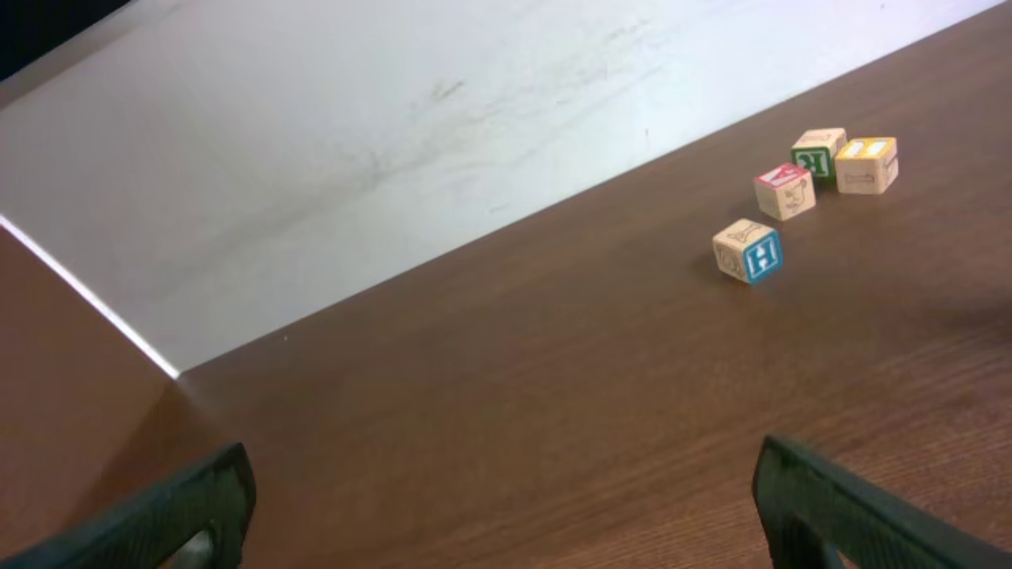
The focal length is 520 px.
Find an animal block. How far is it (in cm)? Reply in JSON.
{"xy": [865, 158], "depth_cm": 36.6}
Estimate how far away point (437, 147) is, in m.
0.576
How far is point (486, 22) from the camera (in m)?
0.516
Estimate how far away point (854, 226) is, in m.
0.359
